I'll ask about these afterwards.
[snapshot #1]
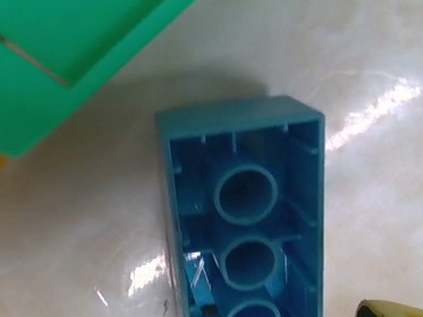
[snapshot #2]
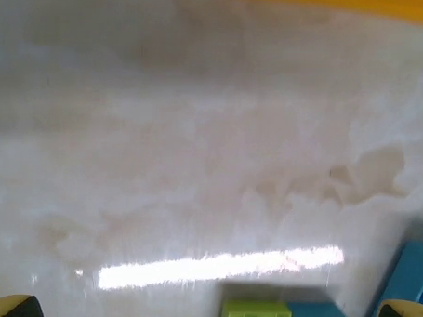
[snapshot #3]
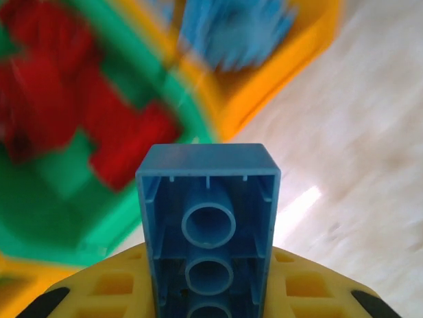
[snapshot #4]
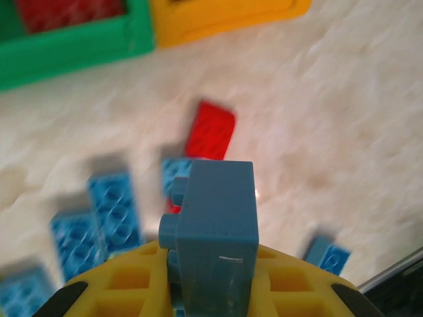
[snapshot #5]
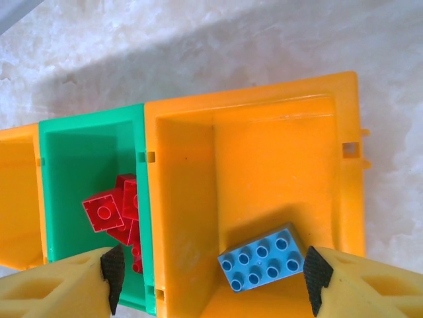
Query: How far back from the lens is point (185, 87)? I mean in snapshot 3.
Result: Around 5.5 inches.
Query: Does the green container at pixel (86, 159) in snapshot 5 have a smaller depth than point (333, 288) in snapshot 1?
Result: No.
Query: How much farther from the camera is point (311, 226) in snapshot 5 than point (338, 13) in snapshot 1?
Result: 3.4 inches.
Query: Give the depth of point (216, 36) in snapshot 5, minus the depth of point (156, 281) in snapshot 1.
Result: 4.1 inches.
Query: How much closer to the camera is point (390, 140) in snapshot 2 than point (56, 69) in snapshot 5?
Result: 6.2 inches.
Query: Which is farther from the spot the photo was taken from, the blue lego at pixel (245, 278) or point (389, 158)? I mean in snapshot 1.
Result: Point (389, 158).
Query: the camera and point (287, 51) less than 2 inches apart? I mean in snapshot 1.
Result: No.
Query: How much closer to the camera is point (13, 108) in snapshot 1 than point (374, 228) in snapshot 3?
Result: 7.6 inches.
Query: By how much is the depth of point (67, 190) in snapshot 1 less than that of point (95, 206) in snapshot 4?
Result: 3.5 inches.
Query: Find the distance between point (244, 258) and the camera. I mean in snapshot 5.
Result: Around 7.8 inches.
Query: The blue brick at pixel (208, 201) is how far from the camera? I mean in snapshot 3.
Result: Around 2.5 inches.
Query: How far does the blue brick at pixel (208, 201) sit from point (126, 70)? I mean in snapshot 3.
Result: Around 6.8 inches.
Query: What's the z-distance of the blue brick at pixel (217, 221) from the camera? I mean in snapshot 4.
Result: Around 2.6 inches.
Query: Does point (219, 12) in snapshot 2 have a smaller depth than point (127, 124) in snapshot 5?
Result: Yes.
